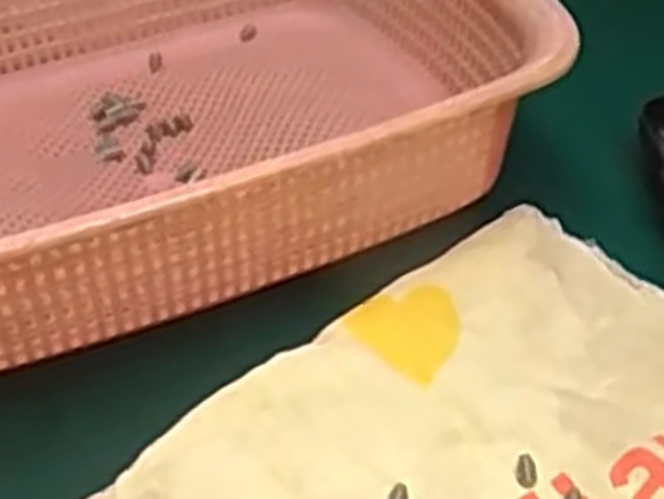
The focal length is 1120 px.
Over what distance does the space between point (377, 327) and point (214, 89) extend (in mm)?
178

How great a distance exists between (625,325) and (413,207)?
3.38 inches

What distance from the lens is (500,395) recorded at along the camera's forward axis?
1.197ft

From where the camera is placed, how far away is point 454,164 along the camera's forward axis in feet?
1.309

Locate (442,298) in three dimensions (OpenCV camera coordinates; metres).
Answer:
(0.039, 0.017, 0.394)

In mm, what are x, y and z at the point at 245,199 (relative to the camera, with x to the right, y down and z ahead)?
(-28, -16, 359)

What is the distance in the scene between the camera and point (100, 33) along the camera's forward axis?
1.715 ft

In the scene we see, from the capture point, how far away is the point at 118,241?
0.349 meters

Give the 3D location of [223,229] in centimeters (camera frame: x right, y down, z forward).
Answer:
(-3.5, -0.6, 36.7)

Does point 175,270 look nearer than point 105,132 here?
Yes

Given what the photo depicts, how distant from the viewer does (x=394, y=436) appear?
0.357 m

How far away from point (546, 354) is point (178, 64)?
23.9cm

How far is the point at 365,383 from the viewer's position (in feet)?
1.203

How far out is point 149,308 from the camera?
380 millimetres

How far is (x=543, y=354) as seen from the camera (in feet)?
1.259

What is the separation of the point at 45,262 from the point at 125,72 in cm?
20.2

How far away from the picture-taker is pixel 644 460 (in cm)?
34.5

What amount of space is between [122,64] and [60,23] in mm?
33

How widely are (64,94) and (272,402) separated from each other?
0.222 metres
